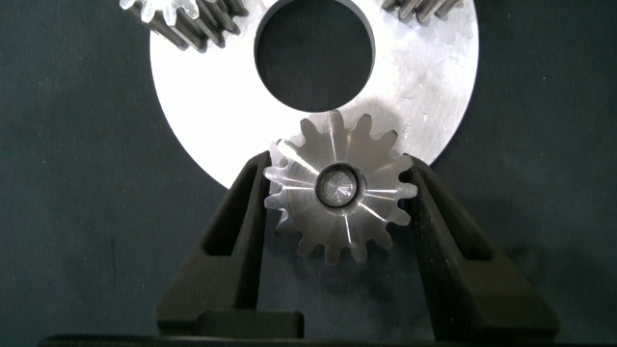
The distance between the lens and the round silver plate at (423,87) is 0.130 meters.
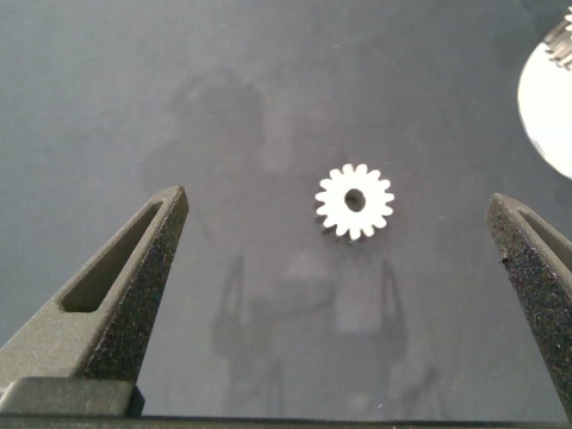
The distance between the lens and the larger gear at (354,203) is 0.258 meters.
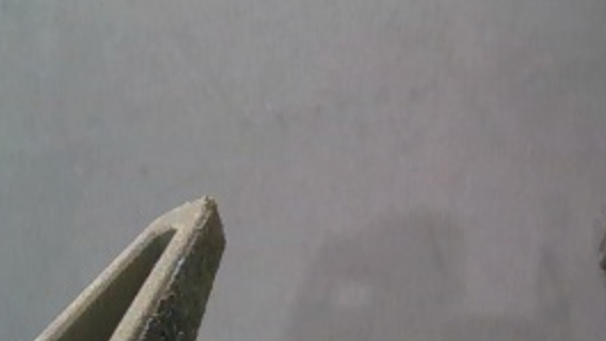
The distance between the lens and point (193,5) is 0.474 meters.
